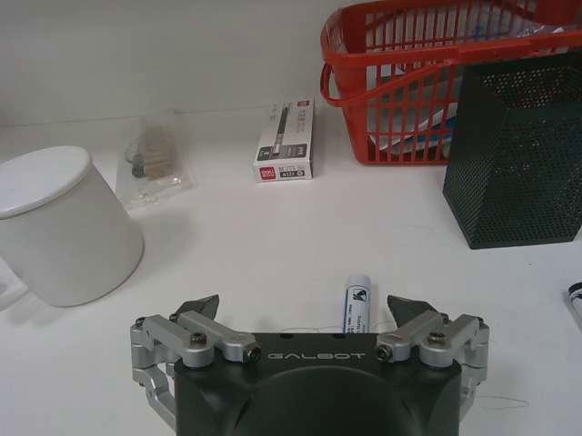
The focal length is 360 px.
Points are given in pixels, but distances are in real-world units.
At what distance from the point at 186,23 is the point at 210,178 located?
0.714 ft

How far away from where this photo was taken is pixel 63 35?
0.485 meters

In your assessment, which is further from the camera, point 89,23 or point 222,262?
point 89,23

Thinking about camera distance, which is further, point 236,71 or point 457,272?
point 236,71

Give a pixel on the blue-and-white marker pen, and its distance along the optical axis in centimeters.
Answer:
(356,306), 22.2 centimeters

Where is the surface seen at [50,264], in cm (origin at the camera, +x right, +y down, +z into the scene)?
(-16.6, 3.1, 24.8)

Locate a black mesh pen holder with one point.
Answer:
[520,150]

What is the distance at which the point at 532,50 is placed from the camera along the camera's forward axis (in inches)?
9.49

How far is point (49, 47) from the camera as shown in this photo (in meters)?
0.500

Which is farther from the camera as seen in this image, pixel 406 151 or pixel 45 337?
pixel 406 151

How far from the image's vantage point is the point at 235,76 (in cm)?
48.6

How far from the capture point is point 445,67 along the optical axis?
0.257 meters

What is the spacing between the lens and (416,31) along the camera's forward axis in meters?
0.402

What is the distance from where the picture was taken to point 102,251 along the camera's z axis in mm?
266

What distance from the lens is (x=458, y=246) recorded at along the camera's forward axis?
0.266 meters

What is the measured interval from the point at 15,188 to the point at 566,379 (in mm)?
351

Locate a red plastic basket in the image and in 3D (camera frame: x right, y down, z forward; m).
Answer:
(409, 68), at (0.094, -0.116, 0.270)

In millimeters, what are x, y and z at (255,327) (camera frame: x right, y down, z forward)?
(-21, 72, 240)

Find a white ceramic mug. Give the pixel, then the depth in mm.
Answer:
(59, 222), 237 mm

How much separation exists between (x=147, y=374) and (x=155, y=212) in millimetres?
221

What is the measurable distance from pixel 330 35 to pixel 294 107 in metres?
0.107

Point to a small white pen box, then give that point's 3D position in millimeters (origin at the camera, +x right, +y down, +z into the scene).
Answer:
[286, 142], at (0, -83, 376)
